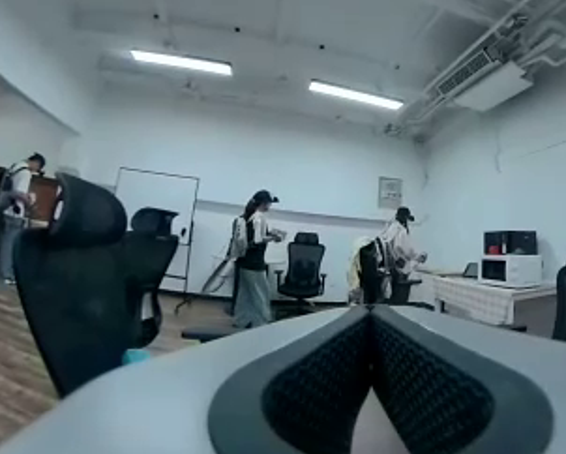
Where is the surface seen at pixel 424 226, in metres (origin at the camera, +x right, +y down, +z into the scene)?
(2.504, 0.055, 4.670)

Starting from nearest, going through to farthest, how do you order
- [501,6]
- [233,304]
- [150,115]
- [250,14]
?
[501,6] → [250,14] → [233,304] → [150,115]

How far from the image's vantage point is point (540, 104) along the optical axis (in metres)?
2.098

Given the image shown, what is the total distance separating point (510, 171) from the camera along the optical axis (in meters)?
2.658

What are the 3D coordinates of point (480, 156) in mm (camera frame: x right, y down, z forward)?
(2727, -908, 3200)

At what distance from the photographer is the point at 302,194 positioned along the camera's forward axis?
459.3 centimetres

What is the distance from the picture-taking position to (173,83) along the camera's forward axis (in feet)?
14.108

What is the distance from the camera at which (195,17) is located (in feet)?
9.877

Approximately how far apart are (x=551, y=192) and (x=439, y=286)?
1590 millimetres

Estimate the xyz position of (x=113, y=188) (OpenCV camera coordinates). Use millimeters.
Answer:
(-2699, -504, 4394)

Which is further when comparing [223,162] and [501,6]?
[223,162]

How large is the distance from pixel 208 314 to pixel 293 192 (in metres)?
2.168

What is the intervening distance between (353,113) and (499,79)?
2.520 meters

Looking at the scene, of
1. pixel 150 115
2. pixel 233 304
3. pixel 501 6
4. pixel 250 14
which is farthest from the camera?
pixel 150 115

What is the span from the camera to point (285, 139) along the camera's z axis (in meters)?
4.581

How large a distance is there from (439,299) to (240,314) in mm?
2190

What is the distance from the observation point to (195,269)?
4526 mm

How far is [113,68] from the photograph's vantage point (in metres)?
4.074

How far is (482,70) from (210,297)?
479.1cm

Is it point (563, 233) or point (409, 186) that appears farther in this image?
point (409, 186)

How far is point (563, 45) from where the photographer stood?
51.20 inches

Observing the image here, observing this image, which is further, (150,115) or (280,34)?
(150,115)

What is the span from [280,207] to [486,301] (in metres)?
3.282
